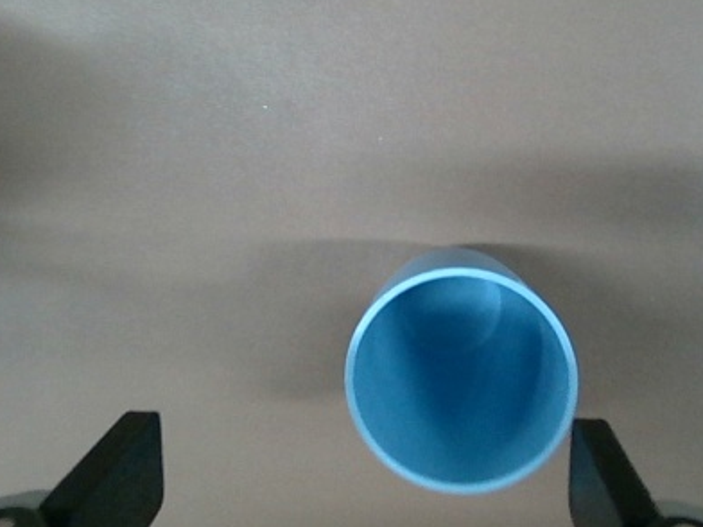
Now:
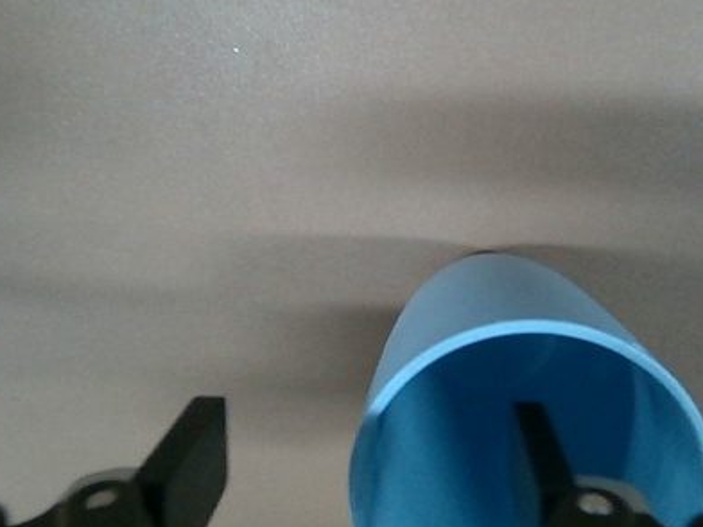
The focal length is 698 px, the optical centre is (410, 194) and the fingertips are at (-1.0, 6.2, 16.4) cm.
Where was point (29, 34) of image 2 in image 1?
[117, 98]
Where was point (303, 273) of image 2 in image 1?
[316, 268]
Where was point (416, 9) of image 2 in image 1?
[393, 78]
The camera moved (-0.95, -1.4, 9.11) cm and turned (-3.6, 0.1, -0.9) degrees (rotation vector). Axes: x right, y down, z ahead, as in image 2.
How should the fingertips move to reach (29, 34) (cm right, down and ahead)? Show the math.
In image 1: (117, 98)
Lens distortion: small
Corrected for the turn = (117, 98) rotated by (3.6, -0.1, 0.9) degrees = (114, 48)
Shift in x = 114 - 29 = 85 px
Pixels from centre = 114 - 410 = -296 px
Depth = (focal length * move right - pixels from centre * move ahead) / shift = (698 * (-0.95) - (-296) * 9.11) / 85 = (-663.1 - (-2696.56)) / 85 = 2033.46 / 85 = 23.9 cm
Right of the camera ~ -13.2 cm
Down from the camera ~ -5.5 cm
From the fingertips = (right, down, depth) - fingertips = (-13.2, -5.5, 23.9) - (-1.0, 6.2, 16.4) = (-12.2, -11.7, 7.5) cm
Is that point where the fingertips would close? no
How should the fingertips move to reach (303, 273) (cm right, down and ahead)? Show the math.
In image 1: (316, 268)
Lens distortion: small
Corrected for the turn = (316, 268) rotated by (3.6, -0.1, 0.9) degrees = (314, 222)
Shift in y = 222 - 273 = -51 px
Pixels from centre = 222 - 194 = 28 px
Depth = (focal length * move down - pixels from centre * move ahead) / shift = (698 * (-1.4) - 28 * 9.11) / (-51) = (-977.2 - 255.08) / (-51) = -1232.28 / (-51) = 24.2 cm
Right of the camera = (x - centre x) * depth / focal length = (303 - 410) * 24.2 / 698 = -3.7 cm
Down from the camera = (y - centre y) * depth / focal length = (273 - 194) * 24.2 / 698 = 2.7 cm
From the fingertips = (right, down, depth) - fingertips = (-3.7, 2.7, 24.2) - (-1.0, 6.2, 16.4) = (-2.7, -3.5, 7.8) cm
Is that point where the fingertips would close? no
